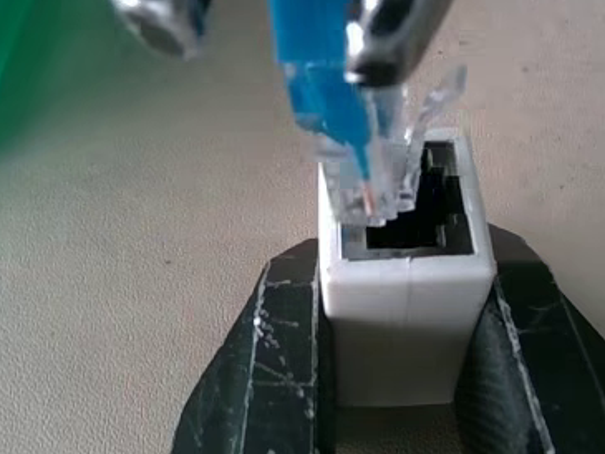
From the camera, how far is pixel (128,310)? 10 centimetres.
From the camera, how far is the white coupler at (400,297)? 7 centimetres.
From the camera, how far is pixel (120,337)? 10 centimetres.
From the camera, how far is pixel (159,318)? 10 centimetres.
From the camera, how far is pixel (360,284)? 7 centimetres.
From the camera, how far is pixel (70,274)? 11 centimetres.
